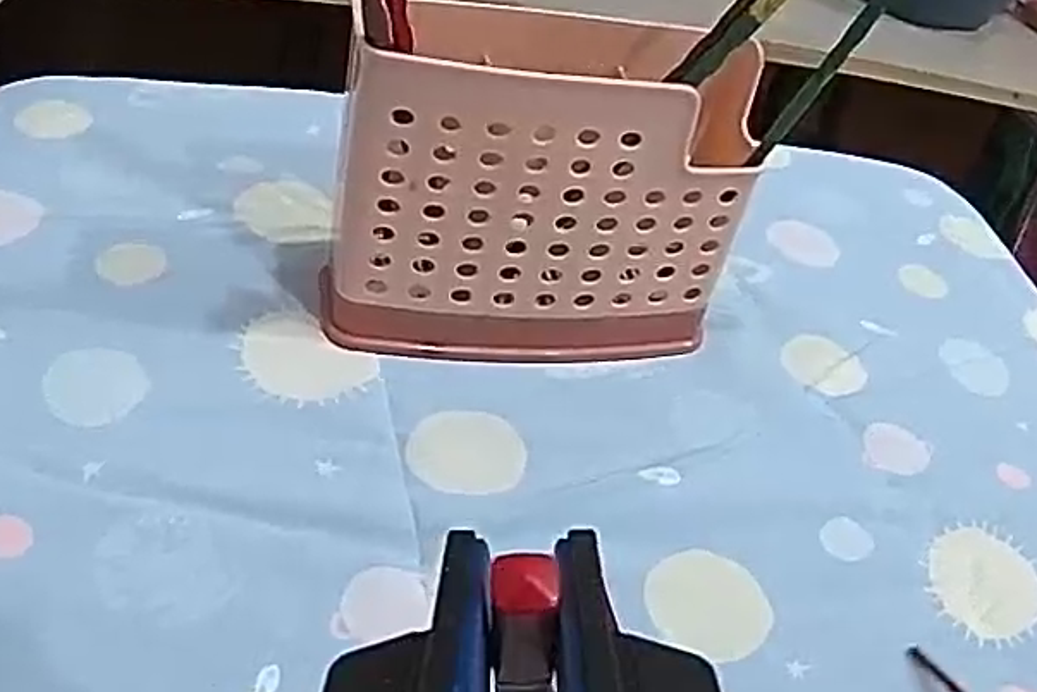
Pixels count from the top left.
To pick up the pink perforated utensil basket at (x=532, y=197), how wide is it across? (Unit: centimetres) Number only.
18.3
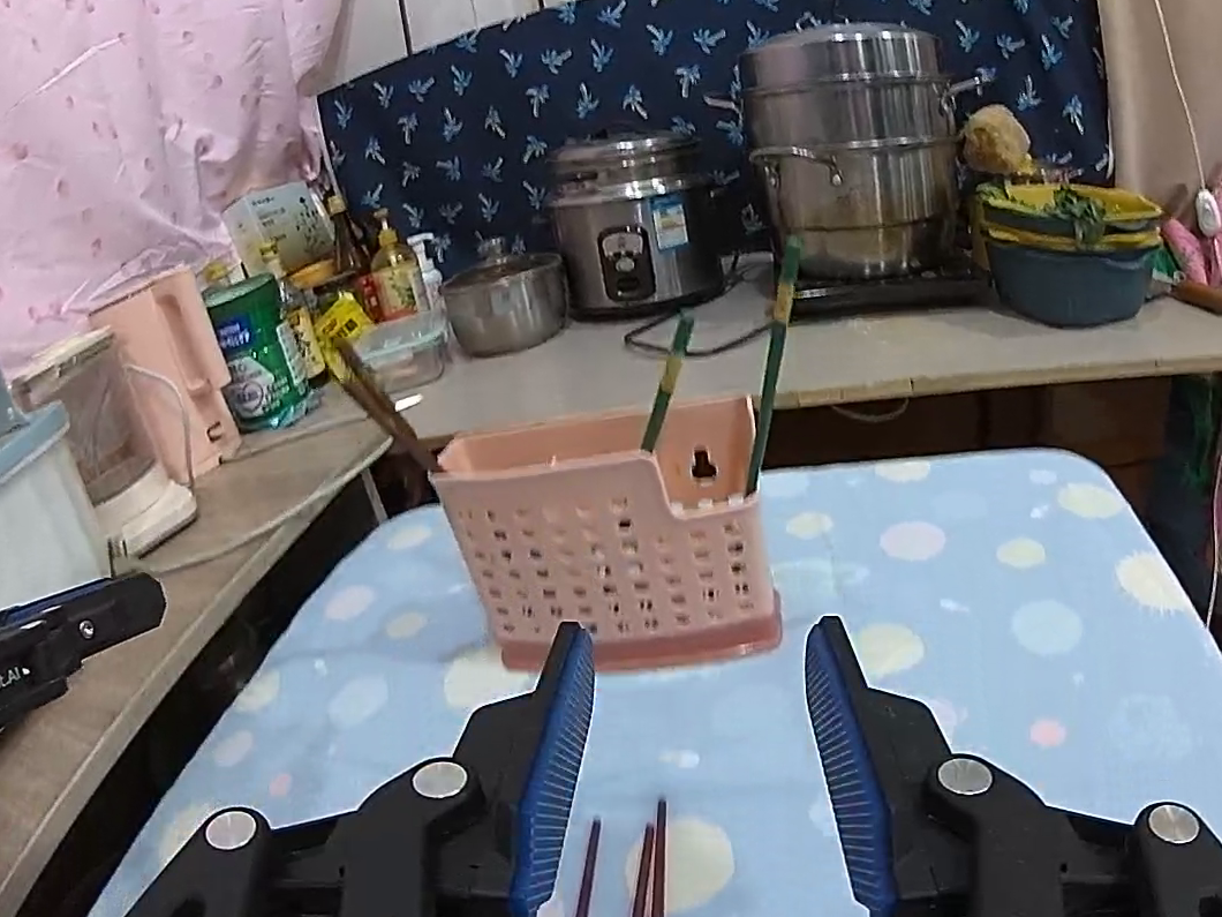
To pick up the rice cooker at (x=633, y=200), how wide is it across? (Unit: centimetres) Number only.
22.7
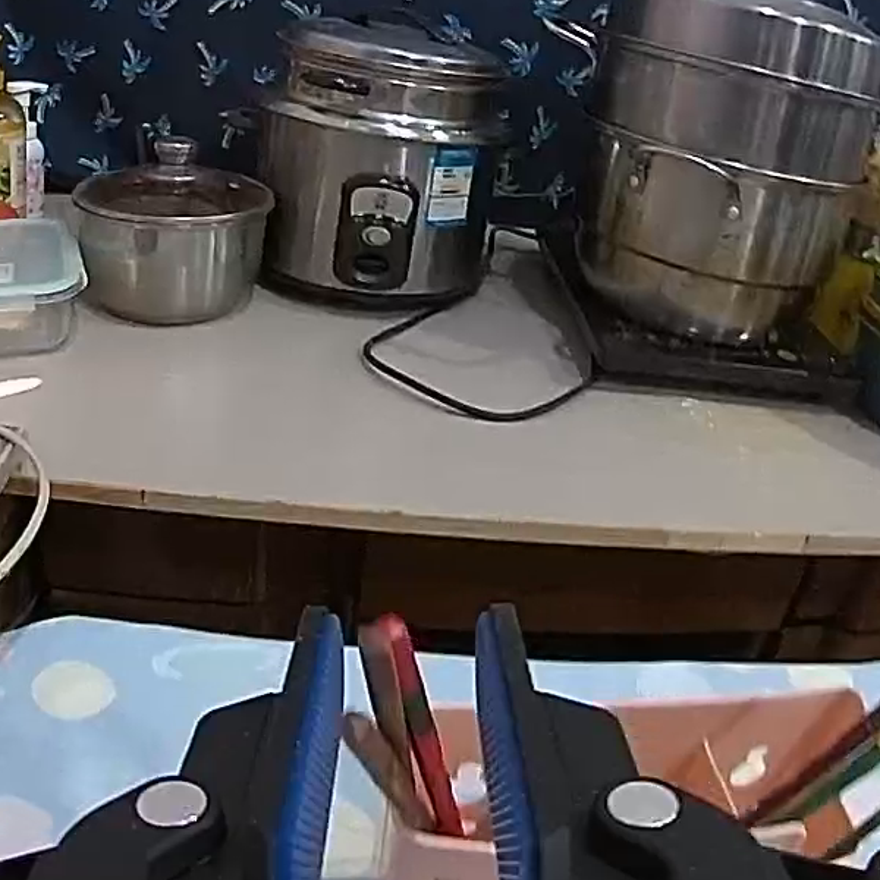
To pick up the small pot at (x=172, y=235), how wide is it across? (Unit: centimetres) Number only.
17.6
